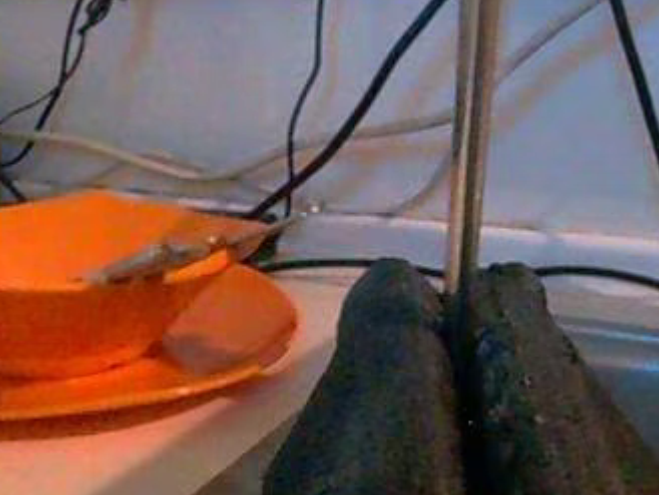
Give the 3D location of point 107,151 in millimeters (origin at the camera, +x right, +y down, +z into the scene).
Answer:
(-171, -75, 627)

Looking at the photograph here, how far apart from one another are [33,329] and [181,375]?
0.066 m

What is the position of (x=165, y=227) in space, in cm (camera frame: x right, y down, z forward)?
(-9.2, -1.2, 45.5)

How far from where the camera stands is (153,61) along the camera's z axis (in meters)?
0.599

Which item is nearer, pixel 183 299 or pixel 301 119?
pixel 183 299

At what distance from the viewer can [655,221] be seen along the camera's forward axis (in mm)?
466

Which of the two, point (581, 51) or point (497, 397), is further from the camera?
point (581, 51)

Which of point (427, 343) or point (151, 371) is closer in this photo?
point (427, 343)

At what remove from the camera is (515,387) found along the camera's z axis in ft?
0.228

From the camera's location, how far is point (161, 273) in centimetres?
33.5

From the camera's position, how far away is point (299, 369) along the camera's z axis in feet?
1.272

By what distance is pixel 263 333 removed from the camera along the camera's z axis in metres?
0.398

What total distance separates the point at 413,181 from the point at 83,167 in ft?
0.910

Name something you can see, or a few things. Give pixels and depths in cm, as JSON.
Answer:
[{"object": "thin upright stick", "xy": [481, 5], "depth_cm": 7.5}]

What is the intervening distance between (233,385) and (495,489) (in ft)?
1.032

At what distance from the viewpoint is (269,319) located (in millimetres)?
411

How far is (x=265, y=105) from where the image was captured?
56.0cm
